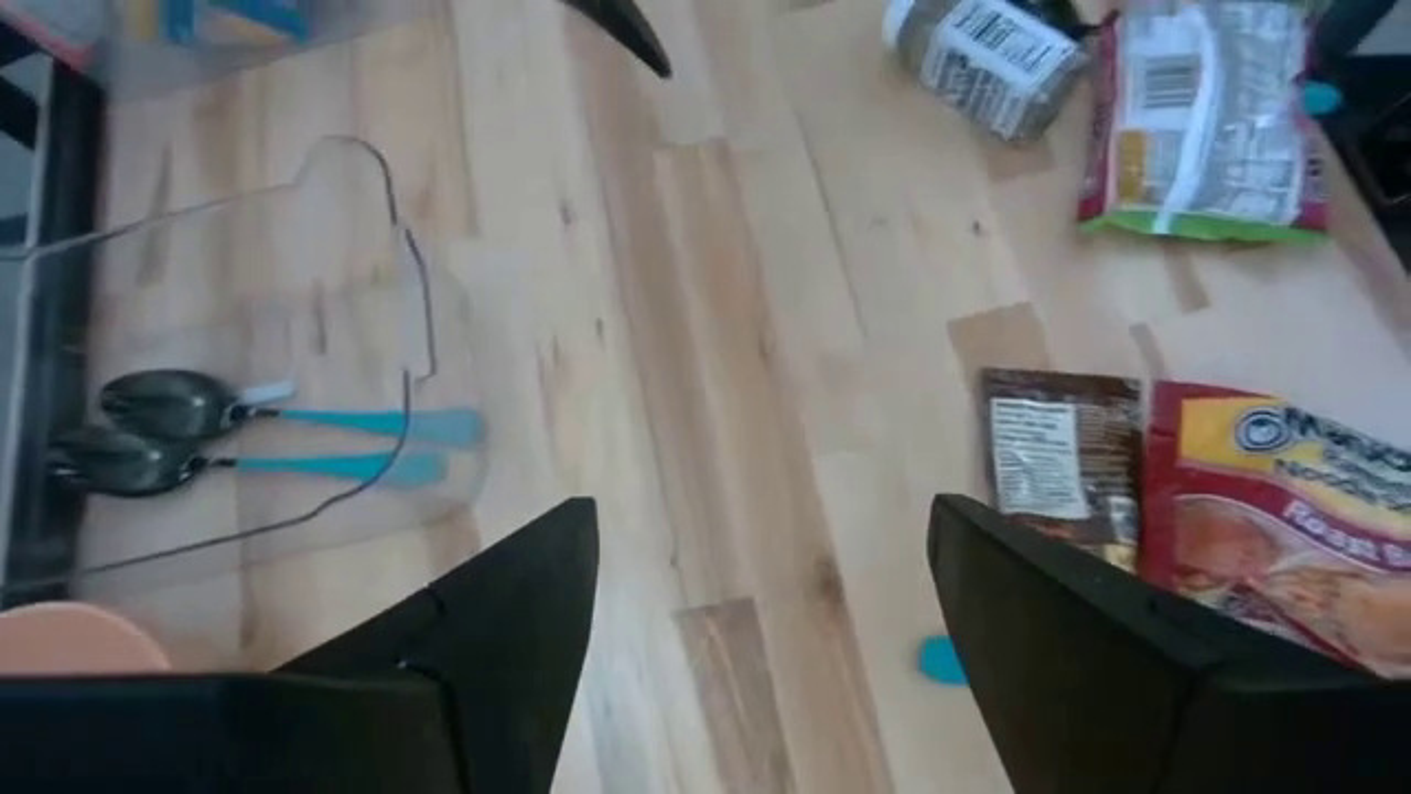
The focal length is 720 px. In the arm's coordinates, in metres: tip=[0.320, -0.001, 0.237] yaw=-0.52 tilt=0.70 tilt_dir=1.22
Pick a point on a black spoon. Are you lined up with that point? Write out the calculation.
Black spoon: at (111, 462)
Going straight down, the gripper lands at: (806, 616)
Offset right in the picture ≈ -0.356 m
Offset up in the picture ≈ 0.078 m
Picture right, in the arm's axes = (cos(yaw), sin(yaw)) = (cos(-0.52), sin(-0.52)) = (0.868, -0.497)
Picture up, in the arm's axes = (-sin(yaw), cos(yaw)) = (0.497, 0.868)
Move = offset right · picture right + offset up · picture up = -0.356 · (0.868, -0.497) + 0.078 · (0.497, 0.868) = (-0.270, 0.245) m
Target = tip + move = (0.320, -0.001) + (-0.270, 0.245) = (0.050, 0.244) m
Distance to move = √((-0.270)² + 0.245²) = 0.365 m
Lined up (within 0.02 m)? 0.365 ≥ 0.02, so no
